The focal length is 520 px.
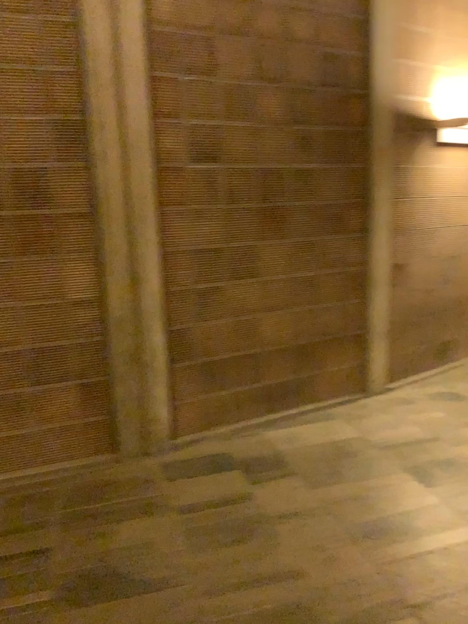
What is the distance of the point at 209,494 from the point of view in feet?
9.43

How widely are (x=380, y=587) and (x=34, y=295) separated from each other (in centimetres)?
228

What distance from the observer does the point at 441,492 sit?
2.79m

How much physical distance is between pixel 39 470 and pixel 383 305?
108 inches

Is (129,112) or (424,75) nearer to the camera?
(129,112)

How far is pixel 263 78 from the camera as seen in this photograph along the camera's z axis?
3340 millimetres

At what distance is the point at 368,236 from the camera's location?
13.0 ft

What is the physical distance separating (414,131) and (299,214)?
4.19ft

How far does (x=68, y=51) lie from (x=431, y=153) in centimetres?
287

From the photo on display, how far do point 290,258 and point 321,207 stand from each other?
0.44 metres

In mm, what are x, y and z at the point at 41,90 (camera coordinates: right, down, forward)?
(-1041, -1183, 2801)

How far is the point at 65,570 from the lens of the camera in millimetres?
2307

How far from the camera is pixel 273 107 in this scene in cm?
341

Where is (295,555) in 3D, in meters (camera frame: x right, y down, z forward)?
(0.27, 1.10, 2.34)

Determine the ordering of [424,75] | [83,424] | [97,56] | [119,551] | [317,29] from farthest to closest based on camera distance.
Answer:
[424,75] → [317,29] → [83,424] → [97,56] → [119,551]

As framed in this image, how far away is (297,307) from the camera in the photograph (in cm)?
375

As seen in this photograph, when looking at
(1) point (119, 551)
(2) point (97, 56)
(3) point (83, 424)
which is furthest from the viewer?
(3) point (83, 424)

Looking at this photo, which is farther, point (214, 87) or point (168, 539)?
point (214, 87)

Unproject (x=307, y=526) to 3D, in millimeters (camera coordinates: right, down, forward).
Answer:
(353, 1058, 2547)

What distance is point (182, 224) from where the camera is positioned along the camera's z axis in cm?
325

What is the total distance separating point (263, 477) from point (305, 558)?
2.42ft

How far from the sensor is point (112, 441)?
327 centimetres
